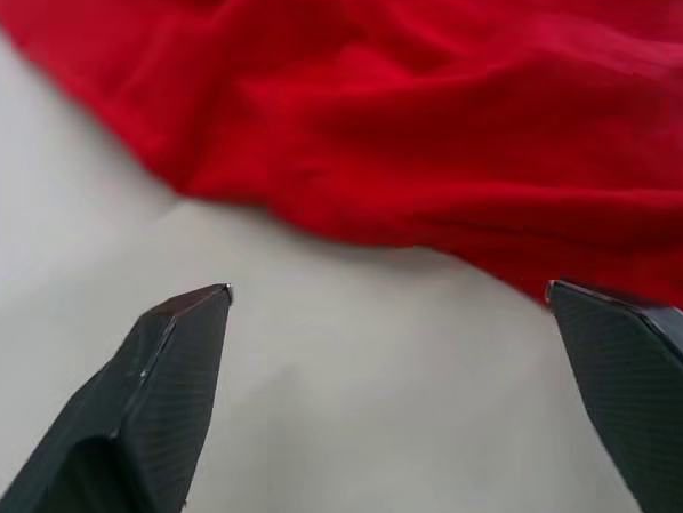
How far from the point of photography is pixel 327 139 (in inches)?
5.29

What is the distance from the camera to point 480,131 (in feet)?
0.404

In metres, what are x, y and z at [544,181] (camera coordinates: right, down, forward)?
(0.054, -0.020, 0.119)

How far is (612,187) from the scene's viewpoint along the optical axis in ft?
0.386

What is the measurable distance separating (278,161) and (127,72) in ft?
0.279

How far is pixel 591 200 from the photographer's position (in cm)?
10.7

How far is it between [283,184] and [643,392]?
0.100 m

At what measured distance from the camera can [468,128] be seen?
123 mm

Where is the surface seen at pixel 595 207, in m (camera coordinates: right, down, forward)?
(0.061, -0.012, 0.107)

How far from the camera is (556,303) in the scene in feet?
0.316

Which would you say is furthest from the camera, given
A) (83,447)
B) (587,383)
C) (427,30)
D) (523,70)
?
(427,30)

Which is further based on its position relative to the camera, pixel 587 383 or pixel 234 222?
pixel 234 222

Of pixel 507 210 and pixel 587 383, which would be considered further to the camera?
pixel 507 210

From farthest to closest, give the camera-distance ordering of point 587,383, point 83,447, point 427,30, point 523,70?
point 427,30, point 523,70, point 587,383, point 83,447

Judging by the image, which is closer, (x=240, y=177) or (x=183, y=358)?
(x=183, y=358)

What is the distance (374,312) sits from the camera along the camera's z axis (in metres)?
0.130

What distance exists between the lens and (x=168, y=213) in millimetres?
157

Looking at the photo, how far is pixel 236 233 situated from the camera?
5.78 inches

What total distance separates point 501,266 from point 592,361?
0.151 feet

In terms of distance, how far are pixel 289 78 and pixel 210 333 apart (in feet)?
0.333

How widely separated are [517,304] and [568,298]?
0.108 ft

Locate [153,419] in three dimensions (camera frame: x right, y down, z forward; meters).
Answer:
(-0.026, 0.023, 0.062)

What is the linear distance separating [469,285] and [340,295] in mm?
37
